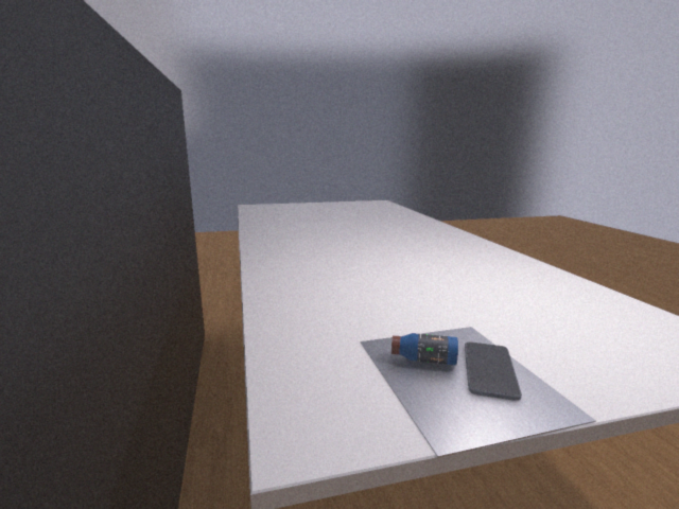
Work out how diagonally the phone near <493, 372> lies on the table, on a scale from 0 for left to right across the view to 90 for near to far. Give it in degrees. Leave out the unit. 76
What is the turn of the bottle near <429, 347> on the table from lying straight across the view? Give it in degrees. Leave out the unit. 11
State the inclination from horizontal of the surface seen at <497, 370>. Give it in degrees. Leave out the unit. 0
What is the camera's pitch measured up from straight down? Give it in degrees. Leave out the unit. 74
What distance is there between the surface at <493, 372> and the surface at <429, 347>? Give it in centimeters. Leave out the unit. 10
